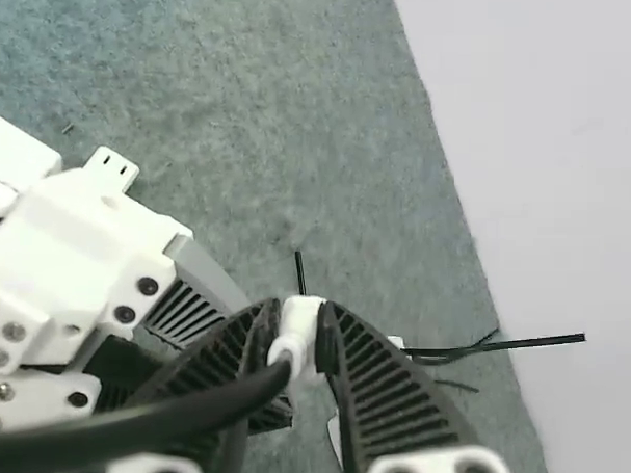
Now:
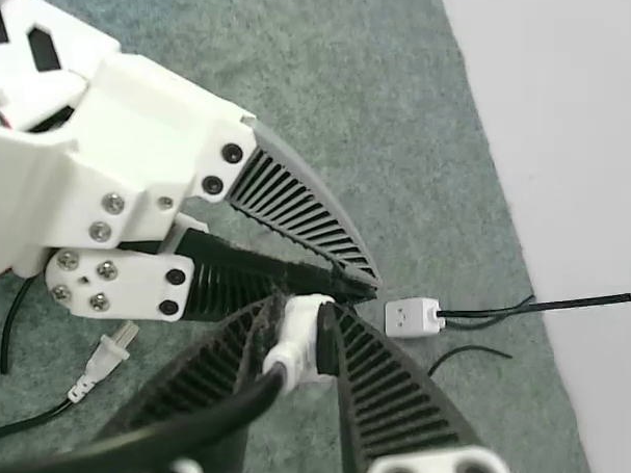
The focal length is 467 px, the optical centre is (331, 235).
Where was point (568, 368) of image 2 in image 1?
[534, 401]
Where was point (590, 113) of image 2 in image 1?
[548, 154]
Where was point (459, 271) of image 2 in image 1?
[426, 306]
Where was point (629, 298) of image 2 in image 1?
[583, 338]
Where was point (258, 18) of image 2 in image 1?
[226, 59]
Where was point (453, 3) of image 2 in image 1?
[419, 46]
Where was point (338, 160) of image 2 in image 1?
[305, 198]
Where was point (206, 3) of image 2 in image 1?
[175, 46]
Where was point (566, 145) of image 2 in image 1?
[526, 183]
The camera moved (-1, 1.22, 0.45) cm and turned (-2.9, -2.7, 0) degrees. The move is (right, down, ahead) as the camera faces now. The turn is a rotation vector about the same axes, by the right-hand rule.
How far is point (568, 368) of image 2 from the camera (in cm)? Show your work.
Match in image 1: (534, 401)
Lens distortion: small
Corrected for the turn = (534, 401) rotated by (2.9, 2.7, 0) degrees = (557, 378)
Parallax in x = 557 − 568 = -11 px
Pixels from centre = 557 − 331 = 226 px
Depth = (focal length × move right − pixels from centre × move ahead) / parallax = (467 × (-1) − 226 × 0.45) / (-11) = (-467 − 101.7) / (-11) = -568.7 / (-11) = 51.7 cm
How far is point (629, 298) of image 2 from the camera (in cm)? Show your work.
Match in image 1: (583, 338)
Lens distortion: small
Corrected for the turn = (583, 338) rotated by (2.9, 2.7, 0) degrees = (609, 316)
Parallax in x = 609 − 629 = -20 px
Pixels from centre = 609 − 331 = 278 px
Depth = (focal length × move right − pixels from centre × move ahead) / parallax = (467 × (-1) − 278 × 0.45) / (-20) = (-467 − 125.1) / (-20) = -592.1 / (-20) = 29.6 cm
